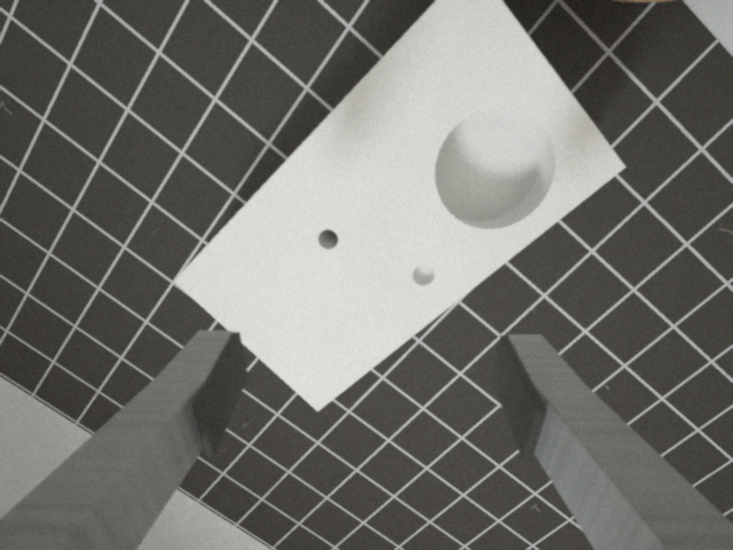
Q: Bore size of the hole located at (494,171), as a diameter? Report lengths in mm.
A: 38
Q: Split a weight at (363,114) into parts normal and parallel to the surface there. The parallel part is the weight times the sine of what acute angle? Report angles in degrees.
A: 0
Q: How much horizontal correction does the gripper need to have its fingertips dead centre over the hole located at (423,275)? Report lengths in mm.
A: 18
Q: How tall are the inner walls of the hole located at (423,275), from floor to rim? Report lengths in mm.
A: 3
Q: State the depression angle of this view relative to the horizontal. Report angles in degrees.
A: 72
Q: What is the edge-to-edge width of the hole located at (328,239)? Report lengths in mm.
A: 7
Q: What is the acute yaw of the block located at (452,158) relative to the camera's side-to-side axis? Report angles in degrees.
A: 43
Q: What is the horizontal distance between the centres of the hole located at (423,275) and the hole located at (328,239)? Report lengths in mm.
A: 36
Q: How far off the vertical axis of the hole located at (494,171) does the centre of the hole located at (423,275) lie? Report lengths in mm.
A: 41
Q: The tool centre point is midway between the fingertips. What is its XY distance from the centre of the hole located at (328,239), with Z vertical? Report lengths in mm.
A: 25
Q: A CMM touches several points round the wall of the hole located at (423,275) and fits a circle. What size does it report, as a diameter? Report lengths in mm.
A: 8
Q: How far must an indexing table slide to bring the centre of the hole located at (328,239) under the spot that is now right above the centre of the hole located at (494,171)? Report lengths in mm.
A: 59
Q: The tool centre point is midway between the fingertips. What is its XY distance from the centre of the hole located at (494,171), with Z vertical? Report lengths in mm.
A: 56
